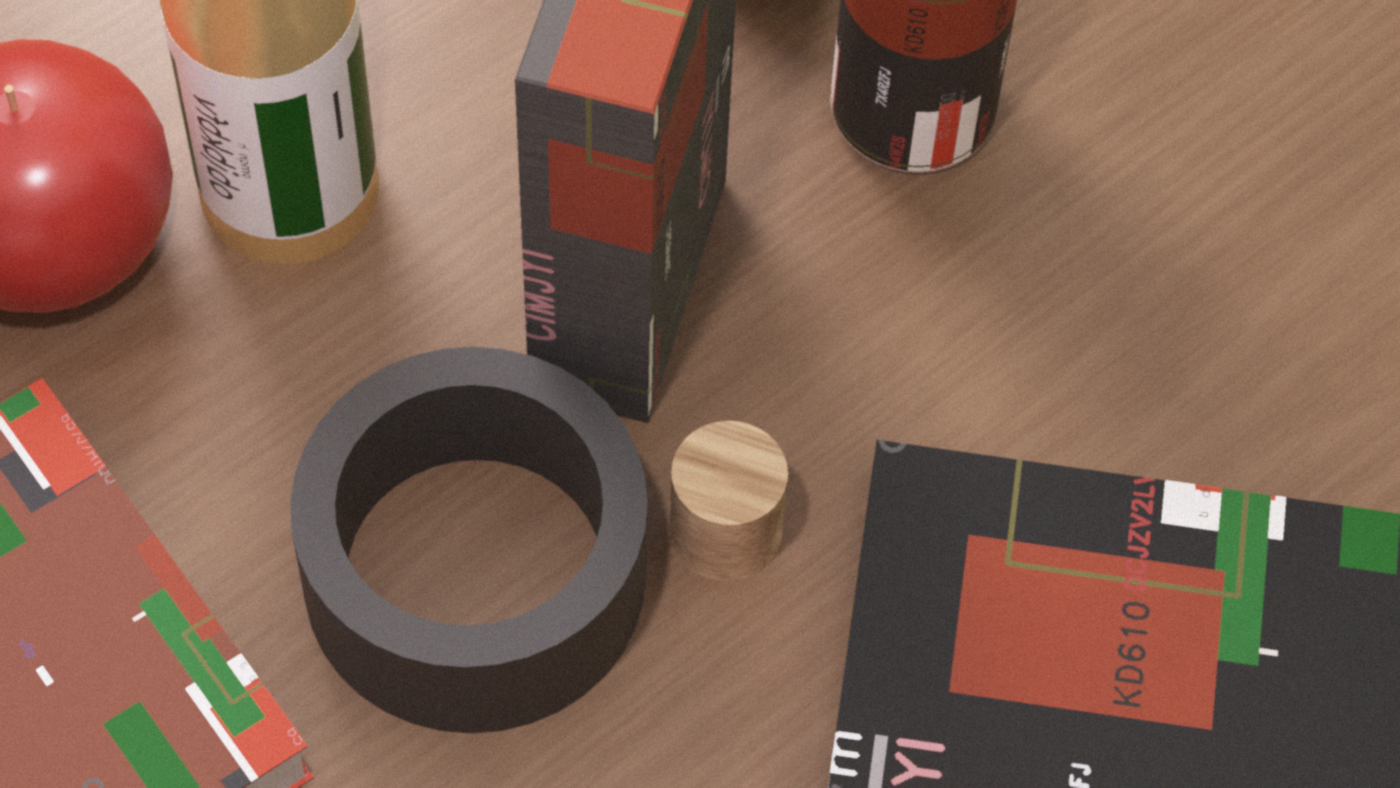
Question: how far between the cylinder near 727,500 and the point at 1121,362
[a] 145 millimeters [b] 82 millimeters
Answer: a

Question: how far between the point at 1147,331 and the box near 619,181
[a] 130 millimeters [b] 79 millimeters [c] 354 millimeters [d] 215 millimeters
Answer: d

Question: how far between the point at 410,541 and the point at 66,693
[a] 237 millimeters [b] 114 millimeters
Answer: b

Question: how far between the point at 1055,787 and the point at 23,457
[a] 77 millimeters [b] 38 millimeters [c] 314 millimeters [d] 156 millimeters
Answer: c

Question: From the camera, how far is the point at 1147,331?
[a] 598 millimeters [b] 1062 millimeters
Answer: b

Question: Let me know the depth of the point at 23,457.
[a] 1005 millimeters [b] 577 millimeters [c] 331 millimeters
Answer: a

